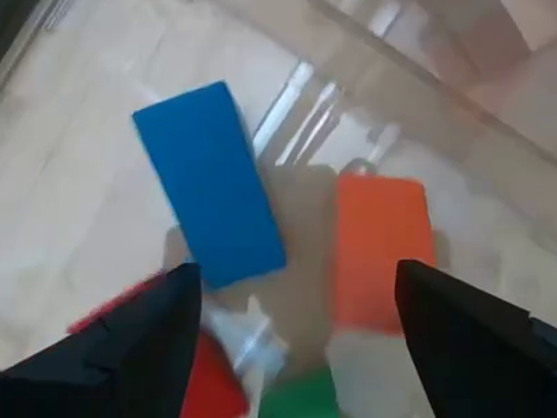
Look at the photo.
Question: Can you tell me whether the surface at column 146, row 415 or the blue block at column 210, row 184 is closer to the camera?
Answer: the surface at column 146, row 415

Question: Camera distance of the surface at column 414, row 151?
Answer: 159 mm

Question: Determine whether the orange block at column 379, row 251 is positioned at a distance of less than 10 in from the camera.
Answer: yep

